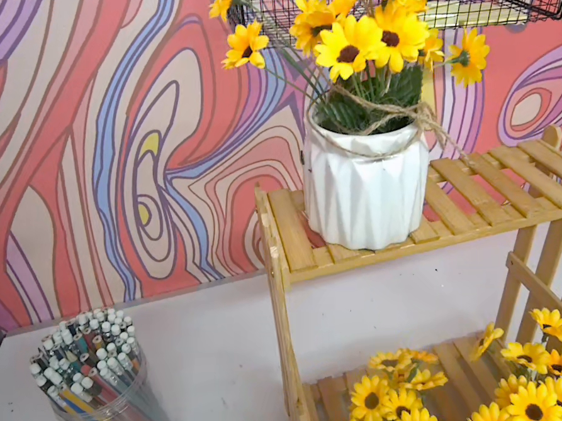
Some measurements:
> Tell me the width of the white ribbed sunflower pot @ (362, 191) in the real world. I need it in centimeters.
8.2 cm.
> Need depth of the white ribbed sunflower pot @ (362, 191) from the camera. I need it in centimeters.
27.4 cm.
